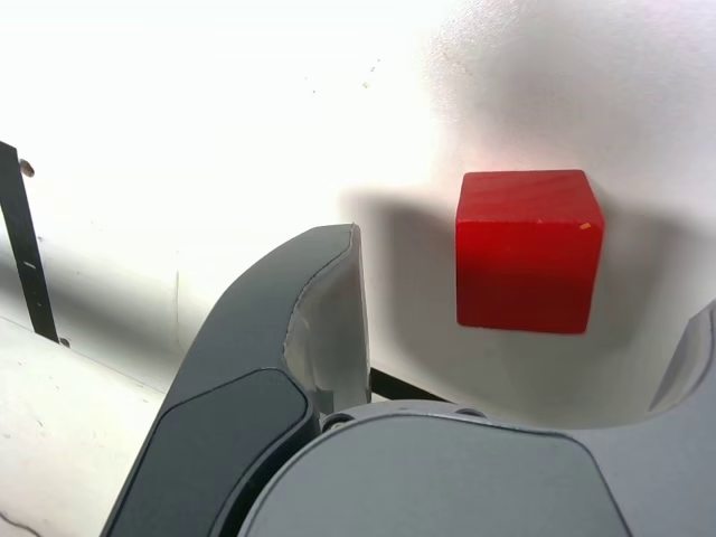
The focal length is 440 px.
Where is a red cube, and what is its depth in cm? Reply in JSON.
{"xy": [528, 226], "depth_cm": 12.3}
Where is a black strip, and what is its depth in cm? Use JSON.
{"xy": [16, 196], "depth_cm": 23.5}
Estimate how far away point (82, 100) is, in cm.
18.9
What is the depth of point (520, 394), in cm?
21.0
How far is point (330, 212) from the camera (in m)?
0.185
